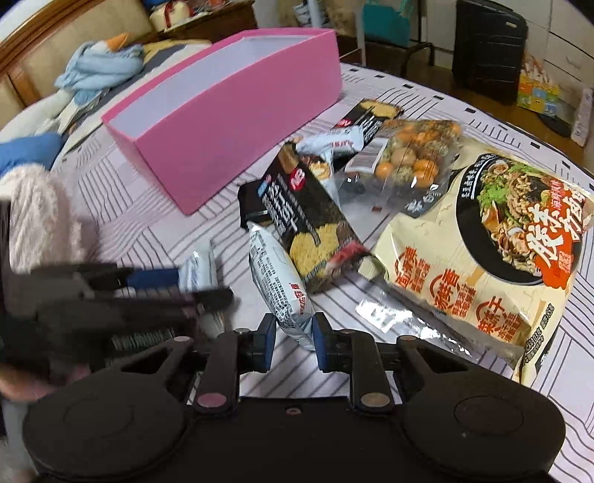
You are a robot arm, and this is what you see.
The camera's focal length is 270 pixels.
Give me the range from the camera to the point at x=260, y=45.
Answer:
36.2 centimeters.
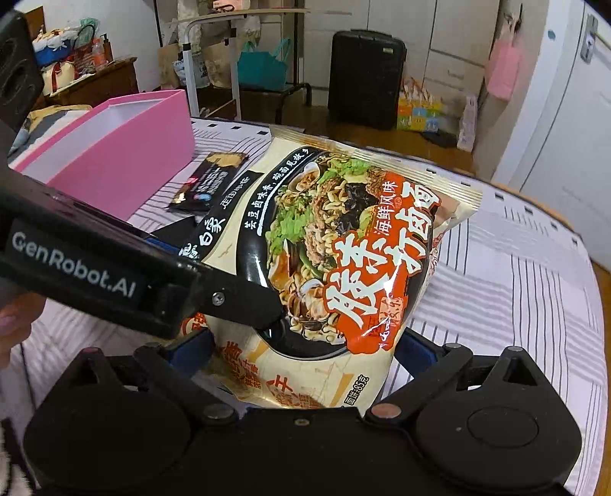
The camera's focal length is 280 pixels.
Give me the range from the camera to the point at x=431, y=309.
Answer:
22.4 centimeters.
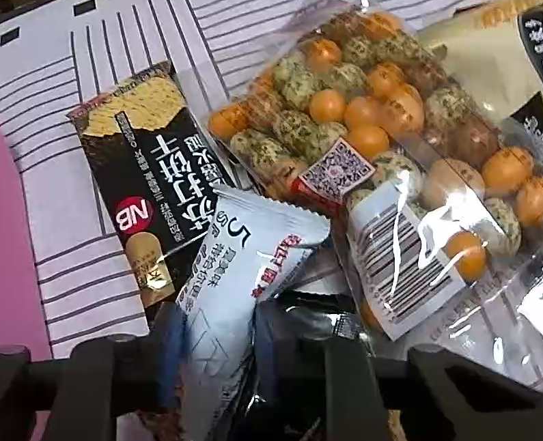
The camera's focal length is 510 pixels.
Give me the range from the camera to the point at x=14, y=37.
Answer:
29.5 centimeters.
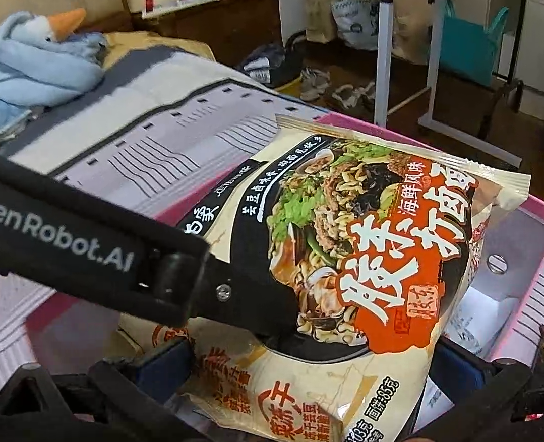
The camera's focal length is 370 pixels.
Give me the range from the camera to the point at x=127, y=381.
Answer:
7.7 centimeters.
